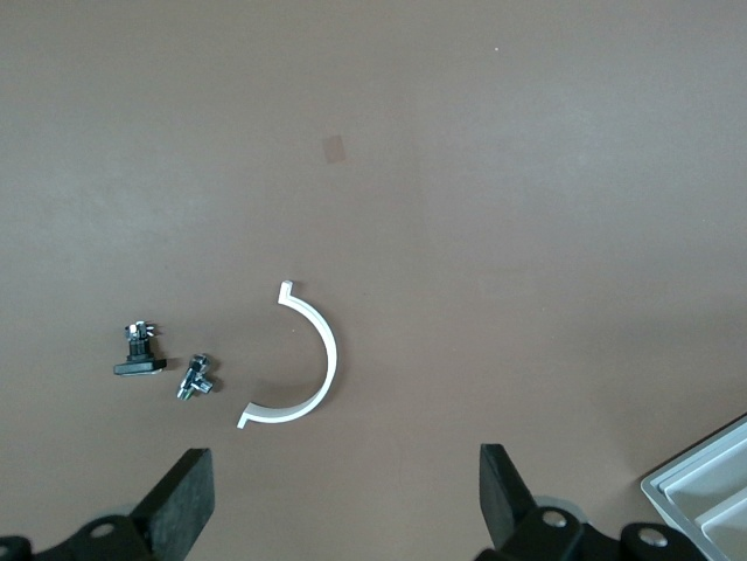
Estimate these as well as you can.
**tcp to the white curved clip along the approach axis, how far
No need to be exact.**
About 387 mm

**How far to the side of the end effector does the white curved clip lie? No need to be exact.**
138 mm left

